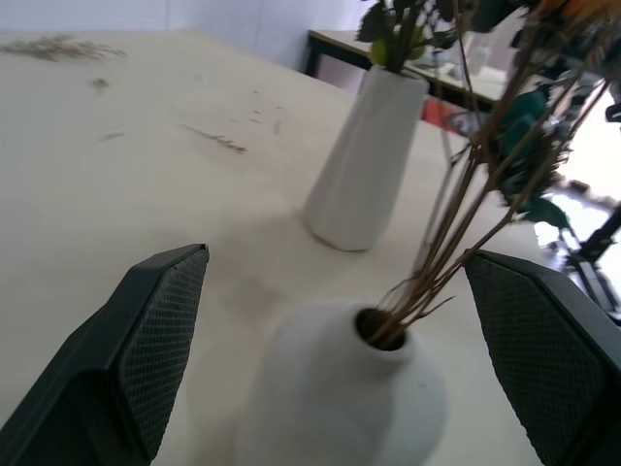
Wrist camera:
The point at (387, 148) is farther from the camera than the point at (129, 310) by 0.219 metres.
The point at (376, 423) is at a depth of 0.113 metres.
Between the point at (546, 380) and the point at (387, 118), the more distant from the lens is the point at (387, 118).
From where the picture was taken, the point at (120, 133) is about 0.376 metres away.
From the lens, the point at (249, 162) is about 0.401 metres away.
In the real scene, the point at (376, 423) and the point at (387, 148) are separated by 0.213 metres, point to point.
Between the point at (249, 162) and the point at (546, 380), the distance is 0.364 metres.
